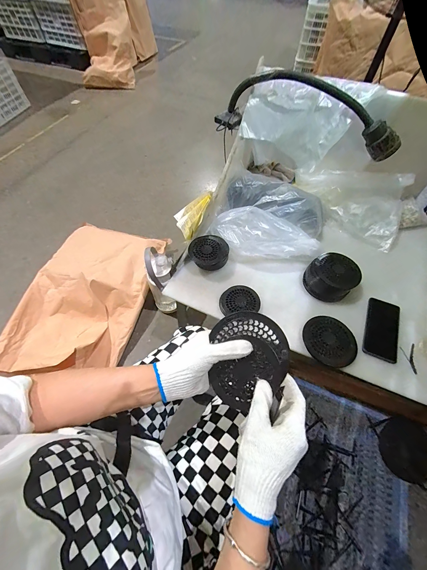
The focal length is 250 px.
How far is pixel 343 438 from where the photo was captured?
24.80 inches

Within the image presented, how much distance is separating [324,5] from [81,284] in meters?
2.32

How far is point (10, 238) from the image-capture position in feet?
4.04

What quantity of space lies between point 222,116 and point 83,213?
886 millimetres

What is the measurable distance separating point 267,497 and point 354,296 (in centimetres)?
54.9

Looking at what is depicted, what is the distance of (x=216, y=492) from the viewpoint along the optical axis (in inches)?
16.27

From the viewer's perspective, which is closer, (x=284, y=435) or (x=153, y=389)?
(x=284, y=435)

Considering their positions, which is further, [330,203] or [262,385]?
[330,203]

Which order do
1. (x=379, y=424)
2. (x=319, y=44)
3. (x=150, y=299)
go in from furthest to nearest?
(x=319, y=44), (x=150, y=299), (x=379, y=424)

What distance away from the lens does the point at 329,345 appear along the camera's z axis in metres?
0.58

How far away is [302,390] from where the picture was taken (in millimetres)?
679

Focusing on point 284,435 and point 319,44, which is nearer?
point 284,435

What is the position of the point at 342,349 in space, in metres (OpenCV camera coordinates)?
(0.300, 0.150, 0.575)

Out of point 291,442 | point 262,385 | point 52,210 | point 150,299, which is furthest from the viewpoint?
point 52,210

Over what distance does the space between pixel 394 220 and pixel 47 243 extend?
1.43 meters

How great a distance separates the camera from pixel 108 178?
1.52m

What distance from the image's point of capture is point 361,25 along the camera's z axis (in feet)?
5.10

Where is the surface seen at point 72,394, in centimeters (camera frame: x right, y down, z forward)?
(-19.2, 14.8, 33.7)

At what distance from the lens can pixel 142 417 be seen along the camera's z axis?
1.551ft

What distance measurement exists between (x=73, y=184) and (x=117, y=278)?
78.7 centimetres

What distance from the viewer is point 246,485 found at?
27.8 centimetres

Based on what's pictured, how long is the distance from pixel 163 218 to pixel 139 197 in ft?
0.69

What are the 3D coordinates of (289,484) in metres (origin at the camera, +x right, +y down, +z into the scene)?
(0.183, 0.477, 0.594)
